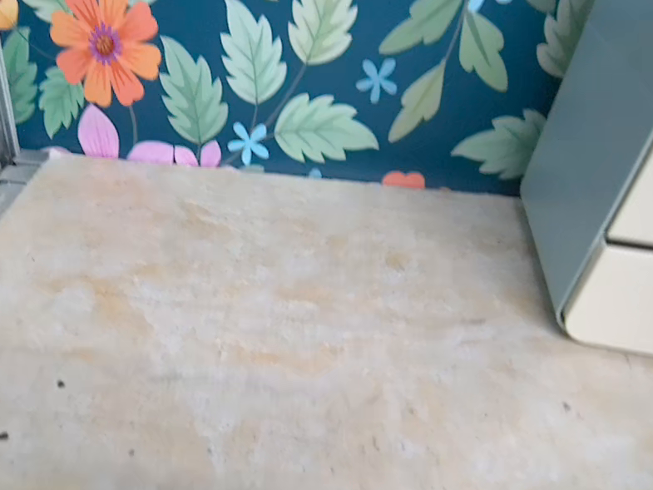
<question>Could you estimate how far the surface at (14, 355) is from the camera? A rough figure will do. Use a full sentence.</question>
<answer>The z-distance from the camera to the surface at (14, 355) is 25 centimeters.</answer>
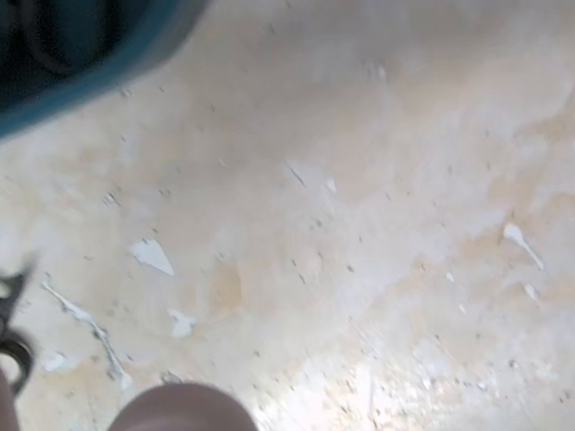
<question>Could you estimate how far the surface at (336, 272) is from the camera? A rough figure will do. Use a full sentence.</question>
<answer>The z-distance from the camera to the surface at (336, 272) is 21 centimeters.</answer>
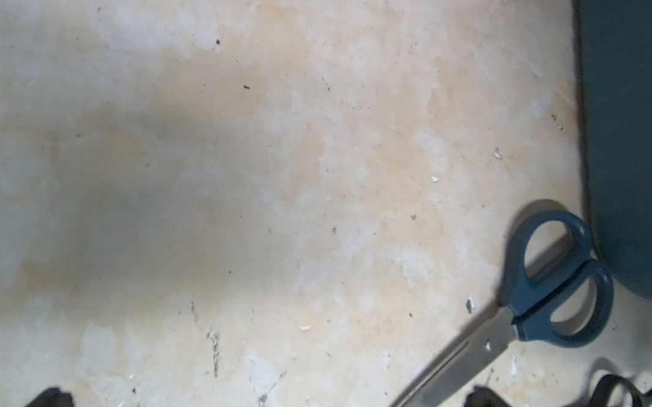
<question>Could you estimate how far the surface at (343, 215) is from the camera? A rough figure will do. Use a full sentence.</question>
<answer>The z-distance from the camera to the surface at (343, 215) is 19 centimeters.</answer>
